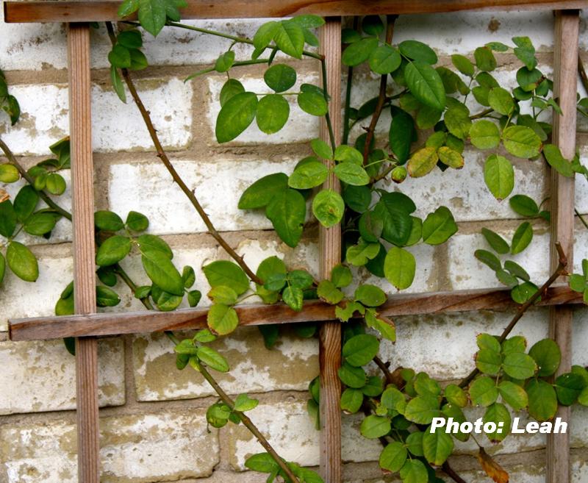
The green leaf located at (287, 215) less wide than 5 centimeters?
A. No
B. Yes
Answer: B
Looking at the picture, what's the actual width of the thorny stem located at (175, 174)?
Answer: 0.6 centimeters.
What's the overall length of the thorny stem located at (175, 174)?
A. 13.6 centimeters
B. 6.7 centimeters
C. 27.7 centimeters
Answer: C
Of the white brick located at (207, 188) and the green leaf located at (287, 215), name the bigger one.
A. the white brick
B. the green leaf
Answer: A
